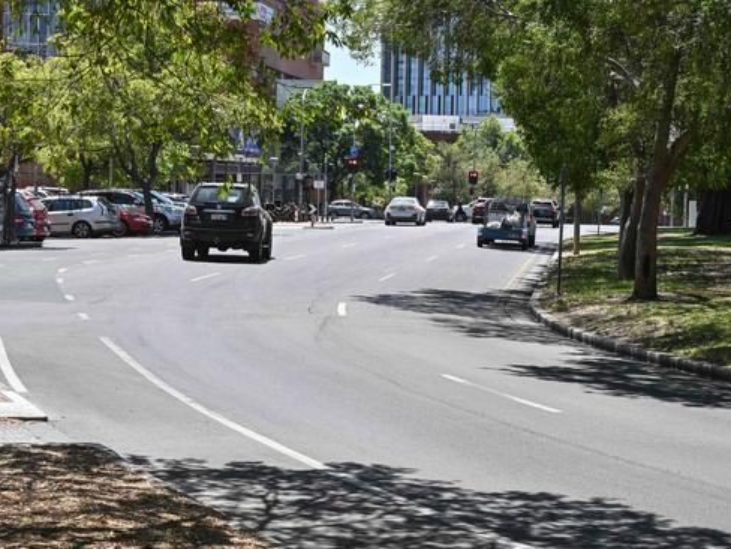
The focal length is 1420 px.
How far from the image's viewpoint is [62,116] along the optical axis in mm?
13182

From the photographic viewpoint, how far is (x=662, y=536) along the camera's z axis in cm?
825

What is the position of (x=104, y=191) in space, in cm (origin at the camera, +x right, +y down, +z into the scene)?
(-1093, -348, 5954)

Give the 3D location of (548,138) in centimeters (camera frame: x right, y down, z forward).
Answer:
(411, -304, 3195)

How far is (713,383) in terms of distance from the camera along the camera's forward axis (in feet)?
56.4

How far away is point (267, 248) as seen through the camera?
3843 cm

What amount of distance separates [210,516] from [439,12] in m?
21.3

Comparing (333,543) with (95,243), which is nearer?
(333,543)

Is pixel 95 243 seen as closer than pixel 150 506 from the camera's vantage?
No

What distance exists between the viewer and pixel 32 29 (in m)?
10.2

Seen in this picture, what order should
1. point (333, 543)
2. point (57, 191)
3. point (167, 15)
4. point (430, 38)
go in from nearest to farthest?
point (333, 543) < point (167, 15) < point (430, 38) < point (57, 191)

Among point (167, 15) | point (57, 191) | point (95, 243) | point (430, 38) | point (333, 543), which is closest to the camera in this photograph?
point (333, 543)

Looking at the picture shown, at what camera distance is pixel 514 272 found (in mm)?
38477

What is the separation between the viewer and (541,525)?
8.48 meters

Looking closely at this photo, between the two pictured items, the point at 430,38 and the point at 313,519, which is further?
the point at 430,38

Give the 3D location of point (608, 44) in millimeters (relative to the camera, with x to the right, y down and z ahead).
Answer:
(3538, -3342, 20711)

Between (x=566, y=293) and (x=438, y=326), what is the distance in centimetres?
631

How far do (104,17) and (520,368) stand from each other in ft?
29.7

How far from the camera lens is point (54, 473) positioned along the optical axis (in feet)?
31.0

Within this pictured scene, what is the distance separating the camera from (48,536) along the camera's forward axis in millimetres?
7497

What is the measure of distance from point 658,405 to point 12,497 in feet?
25.8

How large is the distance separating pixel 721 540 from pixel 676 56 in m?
14.3

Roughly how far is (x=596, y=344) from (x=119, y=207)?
121ft
